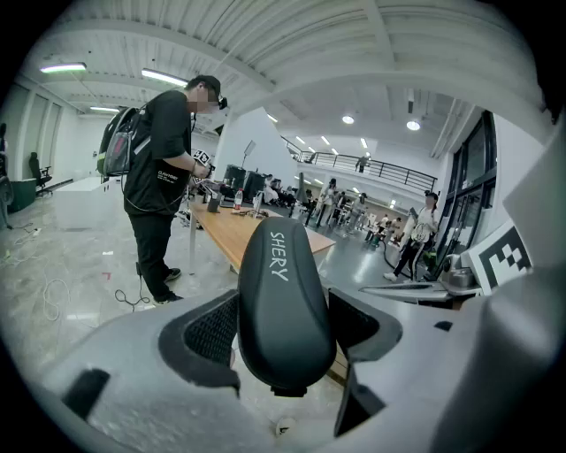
Input: From this vantage point, how far off is the spot at (215, 287) in inches? Reply in plain English.
Output: Somewhere near 48.6 in.
Input: From this vantage point, how far off is the spot at (195, 304) in inches? Reply in plain English.
Output: Somewhere near 2.2 in.
Input: From this vantage point, how far off is the spot at (172, 160) in inches? Reply in plain English.
Output: Somewhere near 19.7 in.
Input: From this vantage point, how far off is the spot at (288, 300) in inches? Reply in plain English.
Output: Somewhere near 2.9 in.
Input: From this vantage point, how far off is the spot at (279, 280) in inches? Reply in plain English.
Output: Somewhere near 3.2 in.
Input: From this vantage point, how far off is the spot at (265, 256) in inches? Reply in plain English.
Output: Somewhere near 3.8 in.
Input: depth from camera for the spot at (259, 153)
Give it in inches. Reply in plain English.
Output: That's 167.8 in.
Input: What's the as-the-crow-flies distance from the spot at (288, 300) to the spot at (259, 153) in inches? Reply in plain English.
Output: Somewhere around 195.8 in.
